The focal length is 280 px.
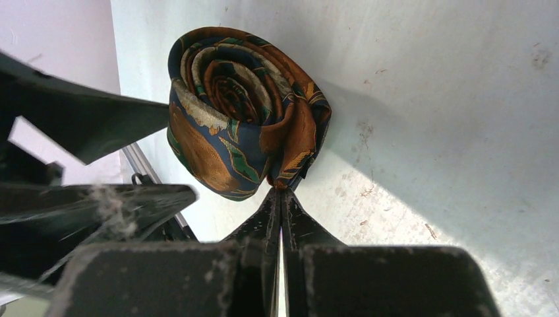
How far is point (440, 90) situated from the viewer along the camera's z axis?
113mm

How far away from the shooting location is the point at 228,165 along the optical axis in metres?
0.15

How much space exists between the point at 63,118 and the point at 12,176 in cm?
4.5

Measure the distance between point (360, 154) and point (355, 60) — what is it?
1.88 inches

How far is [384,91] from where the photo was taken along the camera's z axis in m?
0.13

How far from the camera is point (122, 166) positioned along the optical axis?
0.69 meters

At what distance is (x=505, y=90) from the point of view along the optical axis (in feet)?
0.32

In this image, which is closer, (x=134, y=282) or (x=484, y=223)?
(x=134, y=282)

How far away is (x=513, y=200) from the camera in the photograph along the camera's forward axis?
0.336 feet

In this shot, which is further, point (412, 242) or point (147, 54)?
point (147, 54)

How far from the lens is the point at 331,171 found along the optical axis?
168 mm

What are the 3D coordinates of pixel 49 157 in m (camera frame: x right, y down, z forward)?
(-0.493, -0.003, 0.596)

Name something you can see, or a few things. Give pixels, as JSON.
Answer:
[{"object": "rolled tie", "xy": [240, 112]}]

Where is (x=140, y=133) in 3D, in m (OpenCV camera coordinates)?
(-0.104, -0.019, 0.208)

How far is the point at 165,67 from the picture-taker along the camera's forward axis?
1.092 feet

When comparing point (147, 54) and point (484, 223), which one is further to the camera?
point (147, 54)

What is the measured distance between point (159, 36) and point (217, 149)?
250 millimetres

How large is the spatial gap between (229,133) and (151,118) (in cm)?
9.6
